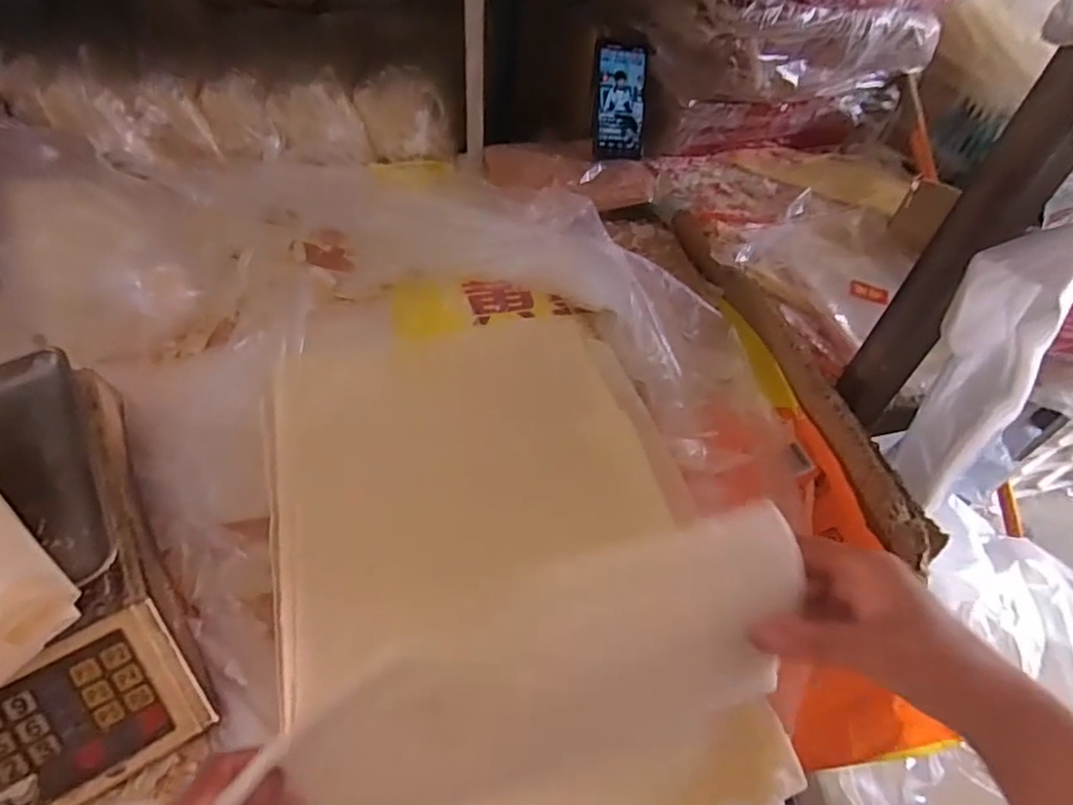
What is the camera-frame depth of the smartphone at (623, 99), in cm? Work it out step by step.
Edges: (621, 42), (617, 159)
Real size parallel to the image plane ≈ 16.7 cm
Apparent size = √((621 − 617)² + (159 − 42)²) = 117 px
Focal length ≈ 580 px
Depth = focal length × real size ÷ apparent size = 580 × 16.7 ÷ 117 = 82.8 cm
